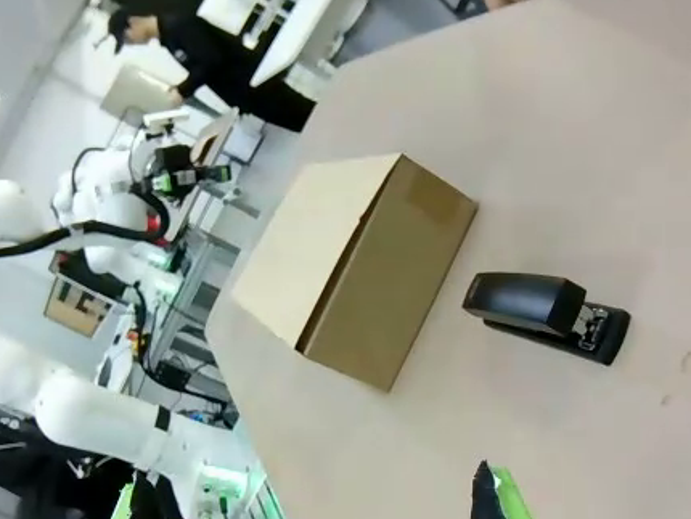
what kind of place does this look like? it looks like a robotics lab or workshop with white robot arms around.
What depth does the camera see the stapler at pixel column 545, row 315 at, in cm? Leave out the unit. 30.2
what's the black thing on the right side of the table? that's a black stapler.
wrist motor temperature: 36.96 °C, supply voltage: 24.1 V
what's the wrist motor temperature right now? the wrist motor is at 36.96 °C.
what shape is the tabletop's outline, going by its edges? angular, with straight edges and corners
